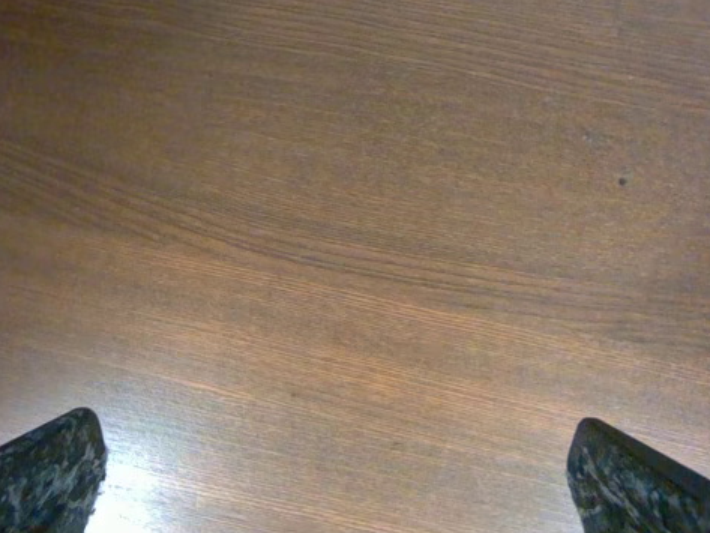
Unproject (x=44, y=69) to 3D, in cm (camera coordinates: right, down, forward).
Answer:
(-26.2, -16.6, 40.3)

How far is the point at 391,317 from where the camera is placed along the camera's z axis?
1.188ft

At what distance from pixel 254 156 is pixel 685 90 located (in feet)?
1.07

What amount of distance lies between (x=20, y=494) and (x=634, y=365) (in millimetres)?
372

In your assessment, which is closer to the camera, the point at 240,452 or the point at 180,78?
the point at 240,452

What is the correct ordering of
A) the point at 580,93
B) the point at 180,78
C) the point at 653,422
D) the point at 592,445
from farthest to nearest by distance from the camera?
the point at 180,78 > the point at 580,93 > the point at 653,422 > the point at 592,445

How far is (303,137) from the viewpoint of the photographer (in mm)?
380

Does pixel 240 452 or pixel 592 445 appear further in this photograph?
pixel 240 452

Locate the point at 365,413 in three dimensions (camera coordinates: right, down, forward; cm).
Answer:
(0.7, 10.8, 35.8)

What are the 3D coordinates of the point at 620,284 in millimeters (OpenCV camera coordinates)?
(190, 13, 351)

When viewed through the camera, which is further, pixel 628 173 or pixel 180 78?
pixel 180 78

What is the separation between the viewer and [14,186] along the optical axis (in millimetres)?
396

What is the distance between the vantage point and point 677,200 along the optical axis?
1.157 feet

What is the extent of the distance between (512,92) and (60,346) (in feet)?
1.32

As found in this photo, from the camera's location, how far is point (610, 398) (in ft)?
1.13

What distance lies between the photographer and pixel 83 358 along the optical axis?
0.38 meters

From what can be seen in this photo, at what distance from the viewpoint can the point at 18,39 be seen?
408 mm

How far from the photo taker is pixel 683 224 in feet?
1.15

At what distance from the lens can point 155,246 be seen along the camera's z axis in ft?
1.25

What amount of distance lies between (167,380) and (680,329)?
378mm

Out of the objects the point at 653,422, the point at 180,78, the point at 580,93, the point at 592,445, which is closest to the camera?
the point at 592,445

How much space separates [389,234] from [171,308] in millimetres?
178

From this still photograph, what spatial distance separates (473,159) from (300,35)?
16.9 centimetres
